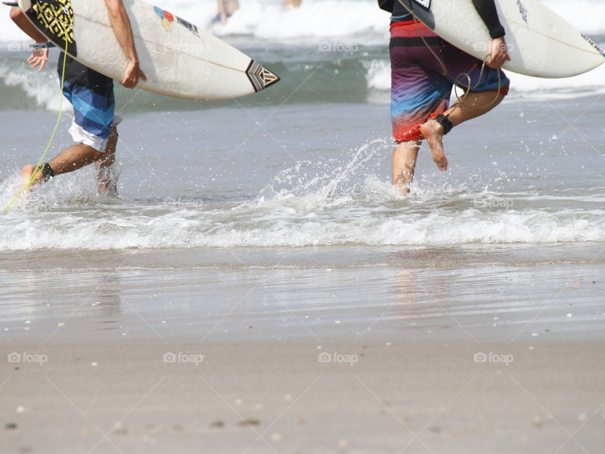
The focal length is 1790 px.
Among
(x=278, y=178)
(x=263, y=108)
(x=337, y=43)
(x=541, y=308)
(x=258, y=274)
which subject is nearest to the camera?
(x=541, y=308)

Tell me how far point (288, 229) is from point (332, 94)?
17.5 metres

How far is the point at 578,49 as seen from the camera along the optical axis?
11.8 m

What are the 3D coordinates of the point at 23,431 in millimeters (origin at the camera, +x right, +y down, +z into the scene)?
(-643, 472, 4135)

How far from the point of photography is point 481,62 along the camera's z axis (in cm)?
1032

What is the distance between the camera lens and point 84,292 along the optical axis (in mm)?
7669

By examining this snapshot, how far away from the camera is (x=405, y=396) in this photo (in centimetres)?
443

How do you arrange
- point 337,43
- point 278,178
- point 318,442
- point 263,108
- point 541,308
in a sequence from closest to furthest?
point 318,442 < point 541,308 < point 278,178 < point 263,108 < point 337,43

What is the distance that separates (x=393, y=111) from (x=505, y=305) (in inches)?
167

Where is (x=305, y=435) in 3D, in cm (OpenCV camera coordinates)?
(1, 46, 396)

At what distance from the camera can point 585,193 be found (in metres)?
11.4

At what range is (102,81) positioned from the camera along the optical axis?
37.7 feet

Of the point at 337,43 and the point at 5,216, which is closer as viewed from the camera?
the point at 5,216

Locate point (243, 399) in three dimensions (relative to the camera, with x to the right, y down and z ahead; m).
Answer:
(-0.15, 0.43, 4.48)

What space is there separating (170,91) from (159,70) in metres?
0.25

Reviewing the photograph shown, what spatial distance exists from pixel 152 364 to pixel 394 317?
3.94 feet

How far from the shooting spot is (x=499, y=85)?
34.4ft

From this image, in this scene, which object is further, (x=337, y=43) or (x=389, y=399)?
(x=337, y=43)

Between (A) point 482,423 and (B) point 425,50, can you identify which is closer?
(A) point 482,423

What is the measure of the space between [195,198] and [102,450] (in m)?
8.88

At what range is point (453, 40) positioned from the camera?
10010mm

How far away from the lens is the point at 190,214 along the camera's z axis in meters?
11.1

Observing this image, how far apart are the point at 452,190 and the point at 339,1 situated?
33052 mm
